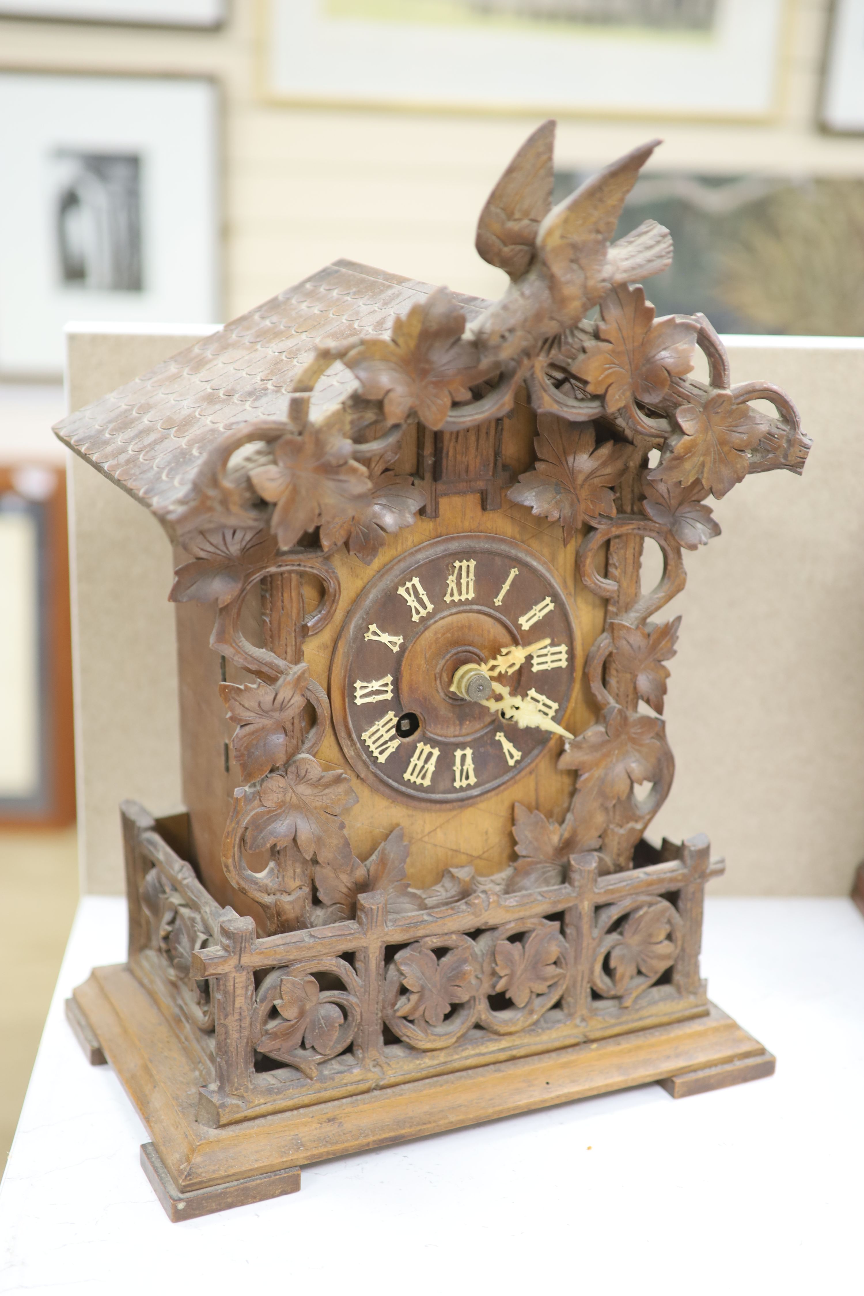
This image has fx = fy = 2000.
Range to the spot at pixel column 11, row 949?
A) 2101 millimetres B) 1157 millimetres C) 637 millimetres D) 3816 millimetres
B) 1157 millimetres
Range to the clock dial @ column 455, row 669?
A) 1667 millimetres B) 385 millimetres C) 3466 millimetres D) 801 millimetres
D) 801 millimetres
Range to the carved balustrade railing @ column 409, row 975?
A) 807 millimetres B) 427 millimetres C) 1525 millimetres
A) 807 millimetres
Range to the carved wooden clock case @ column 422, row 699?
A) 378 millimetres B) 797 millimetres C) 180 millimetres
B) 797 millimetres
Range to the spot at pixel column 232, row 1098?
A) 1257 millimetres B) 784 millimetres
B) 784 millimetres
Range to the spot at pixel column 718, row 944?
A) 500 millimetres B) 1945 millimetres C) 3837 millimetres D) 986 millimetres
D) 986 millimetres
